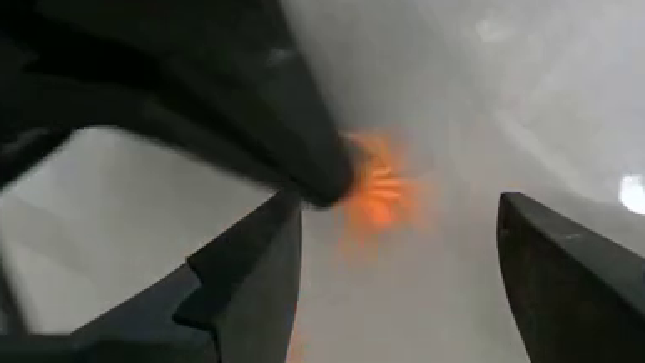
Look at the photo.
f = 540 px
Distance from camera: which is greater, the surface at (584, 66) or the surface at (57, 246)?
A) the surface at (57, 246)
B) the surface at (584, 66)

A)

Which one is farther, camera-wise: the surface at (206, 199) or the surface at (141, 87)?
A) the surface at (141, 87)
B) the surface at (206, 199)

B)

Say the depth of the surface at (191, 94).
A) 12.5 centimetres
B) 25.8 centimetres

A)

depth from camera for the surface at (236, 255)
A) 35.2 centimetres
B) 16.7 centimetres
C) 8.0 centimetres
D) 3.8 centimetres

C)

From the viewpoint of this shot, is the surface at (597, 112) under 21 centimetres away?
A) Yes
B) No

A)

What's the 3D distance the surface at (191, 94) to the surface at (57, 246)?
A) 8.5 centimetres
B) 15.5 centimetres

B)

